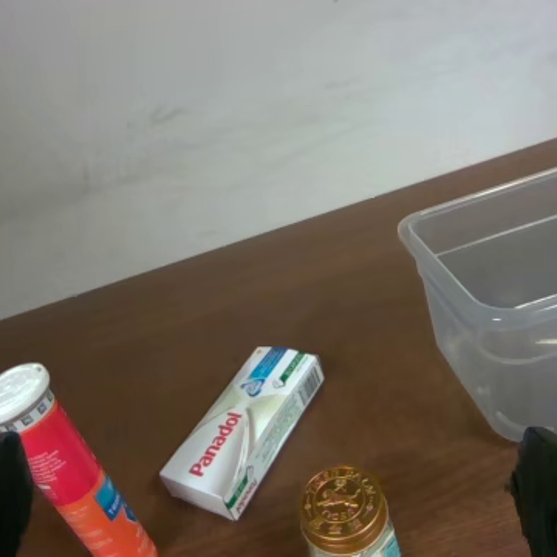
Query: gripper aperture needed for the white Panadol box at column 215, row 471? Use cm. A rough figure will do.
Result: ~5 cm
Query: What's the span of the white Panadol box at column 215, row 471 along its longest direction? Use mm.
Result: ~117 mm
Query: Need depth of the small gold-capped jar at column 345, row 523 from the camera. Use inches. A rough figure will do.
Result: ~8 in
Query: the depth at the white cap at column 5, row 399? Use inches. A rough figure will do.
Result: ~8 in
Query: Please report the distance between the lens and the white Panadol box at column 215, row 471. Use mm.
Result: ~287 mm
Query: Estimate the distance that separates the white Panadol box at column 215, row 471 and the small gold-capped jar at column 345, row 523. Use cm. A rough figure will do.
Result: ~10 cm
